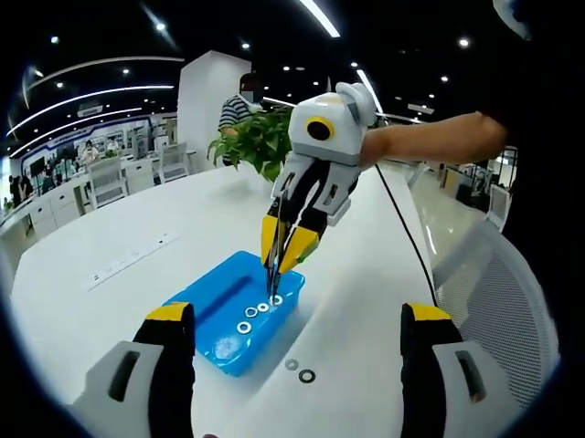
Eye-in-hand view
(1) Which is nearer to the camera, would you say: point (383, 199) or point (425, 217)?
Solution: point (383, 199)
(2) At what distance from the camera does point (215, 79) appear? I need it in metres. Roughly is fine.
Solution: 2.43 metres
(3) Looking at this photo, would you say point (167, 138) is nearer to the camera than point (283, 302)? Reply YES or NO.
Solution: NO
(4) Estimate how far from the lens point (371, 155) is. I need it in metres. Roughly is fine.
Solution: 0.22 metres
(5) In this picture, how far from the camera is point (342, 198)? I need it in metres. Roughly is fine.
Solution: 0.18 metres
